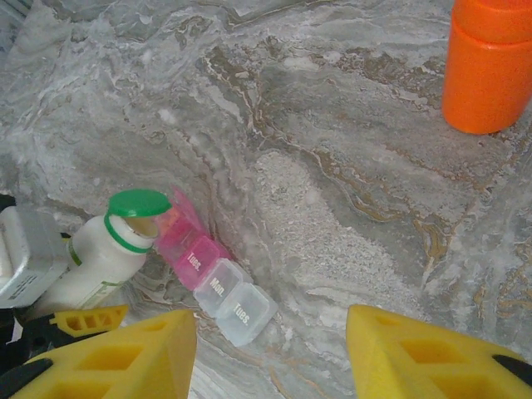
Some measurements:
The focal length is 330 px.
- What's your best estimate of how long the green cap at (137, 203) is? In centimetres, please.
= 4.0
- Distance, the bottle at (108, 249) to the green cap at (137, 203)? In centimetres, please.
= 3.6
